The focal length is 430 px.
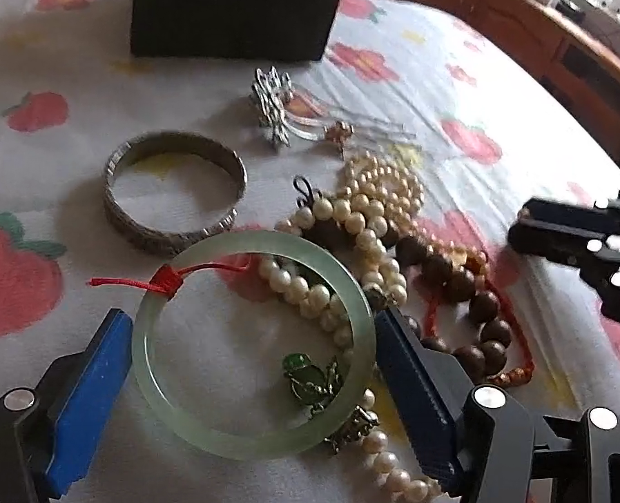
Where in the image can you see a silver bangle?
[175,190]

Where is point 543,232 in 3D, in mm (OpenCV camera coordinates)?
(118, -7, 191)

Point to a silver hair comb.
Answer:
[284,104]

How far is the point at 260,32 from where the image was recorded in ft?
0.76

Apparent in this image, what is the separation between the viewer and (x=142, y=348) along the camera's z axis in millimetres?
115

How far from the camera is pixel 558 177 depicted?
277mm

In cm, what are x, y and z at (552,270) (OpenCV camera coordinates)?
(13.5, 1.4, 20.9)

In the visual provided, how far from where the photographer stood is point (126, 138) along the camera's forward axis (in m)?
0.18

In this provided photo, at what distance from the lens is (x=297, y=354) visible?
12.8 cm

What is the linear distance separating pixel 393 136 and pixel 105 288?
0.581 ft

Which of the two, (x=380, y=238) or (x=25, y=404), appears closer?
(x=25, y=404)

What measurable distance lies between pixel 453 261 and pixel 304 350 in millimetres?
84

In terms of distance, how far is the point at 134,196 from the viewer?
0.520ft

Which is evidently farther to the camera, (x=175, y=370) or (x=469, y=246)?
(x=469, y=246)

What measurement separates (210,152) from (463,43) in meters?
0.36

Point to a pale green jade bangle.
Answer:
(256, 343)

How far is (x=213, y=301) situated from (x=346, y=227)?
5.6 centimetres

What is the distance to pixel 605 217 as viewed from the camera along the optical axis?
0.19m

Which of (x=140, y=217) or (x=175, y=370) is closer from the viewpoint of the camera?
(x=175, y=370)

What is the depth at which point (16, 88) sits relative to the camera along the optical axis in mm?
175
